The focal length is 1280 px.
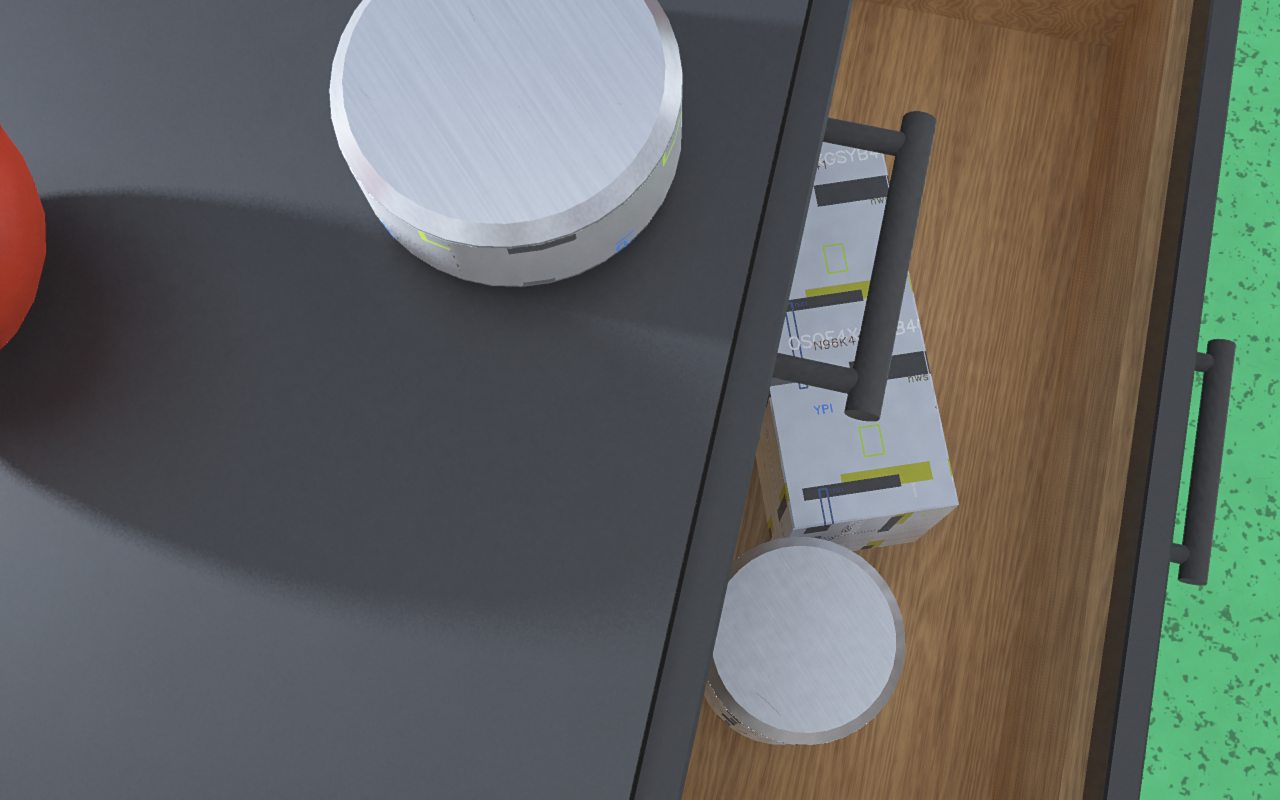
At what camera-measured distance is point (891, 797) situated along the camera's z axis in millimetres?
548

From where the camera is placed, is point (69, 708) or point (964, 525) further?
point (964, 525)

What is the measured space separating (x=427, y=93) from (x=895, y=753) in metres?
0.37

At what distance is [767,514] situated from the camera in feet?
1.88

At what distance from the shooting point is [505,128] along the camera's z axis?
301 millimetres

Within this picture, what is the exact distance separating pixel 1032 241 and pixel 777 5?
30.6 cm

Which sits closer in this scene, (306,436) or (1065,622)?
(306,436)

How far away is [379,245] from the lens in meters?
0.33

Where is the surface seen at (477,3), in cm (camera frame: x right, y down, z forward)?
(-3.9, -9.6, 31.0)

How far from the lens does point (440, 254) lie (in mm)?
311

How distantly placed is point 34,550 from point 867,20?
1.574 feet

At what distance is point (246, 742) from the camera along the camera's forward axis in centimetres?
30.0

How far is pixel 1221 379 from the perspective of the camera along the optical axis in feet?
1.72

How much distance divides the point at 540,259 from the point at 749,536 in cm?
29.7

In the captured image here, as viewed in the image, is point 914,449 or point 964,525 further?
point 964,525

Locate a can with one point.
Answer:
[510,129]

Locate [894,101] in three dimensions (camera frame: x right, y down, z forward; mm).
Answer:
(125, -147, 633)

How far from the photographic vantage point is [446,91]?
30.4cm
